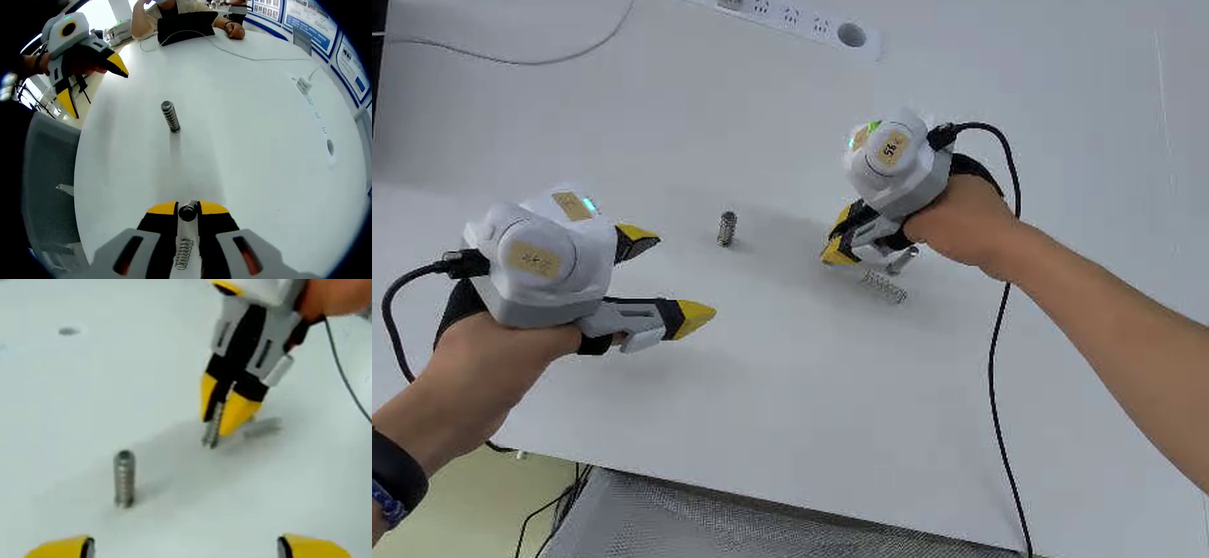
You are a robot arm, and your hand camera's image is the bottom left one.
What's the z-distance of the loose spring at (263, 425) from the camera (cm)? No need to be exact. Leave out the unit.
33
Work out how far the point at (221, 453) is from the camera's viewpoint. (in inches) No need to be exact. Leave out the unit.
11
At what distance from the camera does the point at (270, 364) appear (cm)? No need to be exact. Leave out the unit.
22
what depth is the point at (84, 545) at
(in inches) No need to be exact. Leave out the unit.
4
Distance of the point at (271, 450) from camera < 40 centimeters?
Yes.
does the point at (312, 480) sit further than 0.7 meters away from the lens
No.
